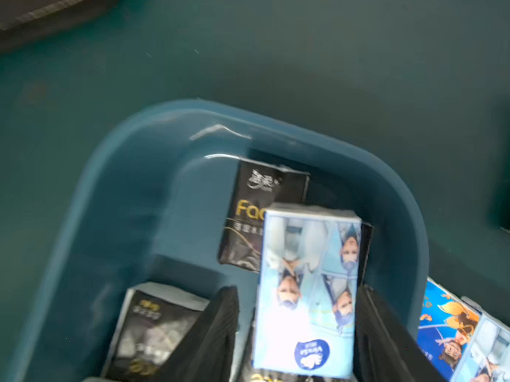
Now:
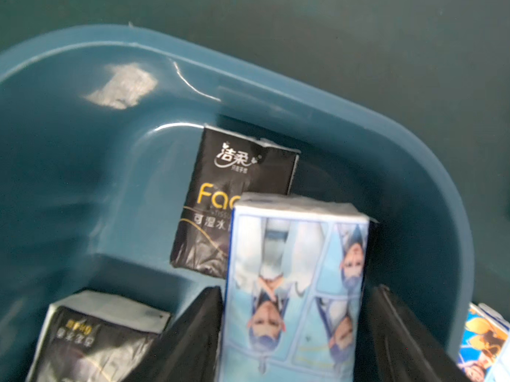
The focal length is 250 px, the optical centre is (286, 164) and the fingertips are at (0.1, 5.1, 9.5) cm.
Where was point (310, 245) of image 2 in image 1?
[318, 237]
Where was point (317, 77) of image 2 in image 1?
[323, 118]
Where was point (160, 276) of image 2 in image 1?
[204, 271]
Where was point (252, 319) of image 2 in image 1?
[278, 288]
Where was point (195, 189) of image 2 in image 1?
[234, 204]
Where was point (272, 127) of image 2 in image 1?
[288, 157]
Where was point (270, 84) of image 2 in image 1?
[286, 132]
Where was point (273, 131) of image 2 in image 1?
[289, 159]
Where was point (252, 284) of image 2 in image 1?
[278, 263]
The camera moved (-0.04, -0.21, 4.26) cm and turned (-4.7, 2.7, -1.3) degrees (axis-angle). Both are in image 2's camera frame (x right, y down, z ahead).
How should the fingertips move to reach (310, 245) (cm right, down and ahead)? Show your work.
Match in image 1: (318, 237)
Lens distortion: small, but non-square pixels can throw off triangulation
Estimated depth ≈ 7.9 cm
Right of the camera ≈ 0.8 cm
Down from the camera ≈ 2.4 cm
From the fingertips = (right, down, depth) - fingertips = (0.8, 2.4, 7.9) - (0.1, 5.1, 9.5) = (0.7, -2.7, -1.6) cm
Would closing now pinch that exact spot? no
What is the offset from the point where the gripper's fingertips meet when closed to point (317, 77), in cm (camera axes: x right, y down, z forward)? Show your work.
Match in image 1: (323, 118)
Lens distortion: small, but non-square pixels can throw off triangulation
Estimated depth ≈ 14.7 cm
Right of the camera ≈ 1.8 cm
Down from the camera ≈ -4.8 cm
From the fingertips = (right, down, depth) - fingertips = (1.8, -4.8, 14.7) - (0.1, 5.1, 9.5) = (1.7, -9.9, 5.2) cm
Would closing now pinch that exact spot? no
